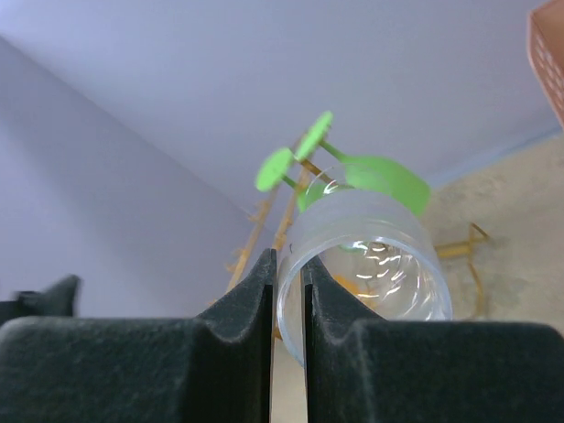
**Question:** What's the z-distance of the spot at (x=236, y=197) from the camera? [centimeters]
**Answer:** 104.0 cm

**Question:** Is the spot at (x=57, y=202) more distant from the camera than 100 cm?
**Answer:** Nope

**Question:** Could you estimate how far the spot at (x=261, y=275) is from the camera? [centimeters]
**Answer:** 11.2 cm

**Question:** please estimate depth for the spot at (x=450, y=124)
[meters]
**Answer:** 0.673 m

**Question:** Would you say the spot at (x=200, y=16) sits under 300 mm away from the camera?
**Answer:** Nope

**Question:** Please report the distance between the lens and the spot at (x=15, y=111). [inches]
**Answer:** 31.5 in

